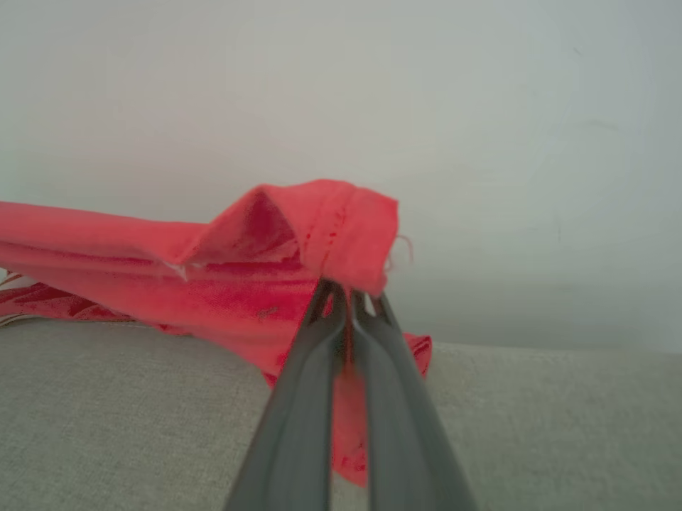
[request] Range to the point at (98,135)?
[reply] Somewhere near 11.8 inches.
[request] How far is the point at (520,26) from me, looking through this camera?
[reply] Around 8.3 inches.
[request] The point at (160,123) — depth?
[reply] The camera is 11.2 inches from the point at (160,123).
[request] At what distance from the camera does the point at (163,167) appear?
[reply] The point at (163,167) sits about 12.4 inches away.
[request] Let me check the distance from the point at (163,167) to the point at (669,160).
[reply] roughly 16.5 inches
